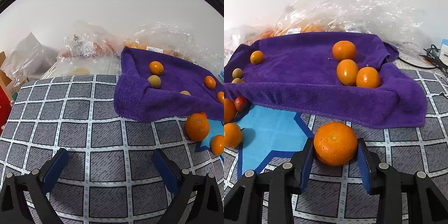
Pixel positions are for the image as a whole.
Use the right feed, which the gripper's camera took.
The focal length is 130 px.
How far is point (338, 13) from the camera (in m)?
0.31
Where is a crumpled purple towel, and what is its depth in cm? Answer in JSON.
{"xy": [311, 75], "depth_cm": 19.9}
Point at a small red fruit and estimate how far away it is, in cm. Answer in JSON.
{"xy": [241, 103], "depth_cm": 15.0}
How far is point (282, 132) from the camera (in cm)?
13.9
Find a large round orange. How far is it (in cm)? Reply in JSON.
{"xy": [335, 143], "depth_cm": 10.0}
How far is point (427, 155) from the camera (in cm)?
10.7
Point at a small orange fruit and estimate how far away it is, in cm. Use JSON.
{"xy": [256, 57], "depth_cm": 22.9}
